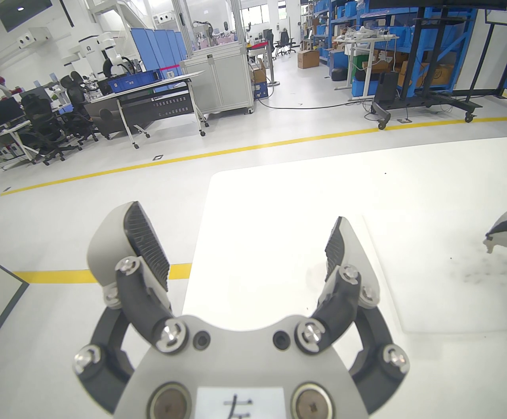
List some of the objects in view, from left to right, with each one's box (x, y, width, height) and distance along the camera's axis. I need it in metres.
- black office chair: [60, 76, 39, 69], 3.439 m
- blue plastic bin: [108, 70, 55, 23], 2.310 m
- white folding table: [183, 138, 324, 281], 0.320 m
- cardboard box: [250, 60, 17, 24], 3.138 m
- blue plastic bin: [254, 82, 14, 17], 3.303 m
- cardboard box: [297, 50, 23, 19], 4.528 m
- white folding table: [334, 34, 64, 66], 2.595 m
- blue plastic bin: [337, 6, 8, 12], 3.412 m
- blue plastic bin: [345, 1, 12, 16], 2.988 m
- blue plastic bin: [352, 77, 26, 20], 2.626 m
- black rolling stand: [371, 7, 111, 122], 1.967 m
- cardboard box: [398, 61, 56, 26], 2.024 m

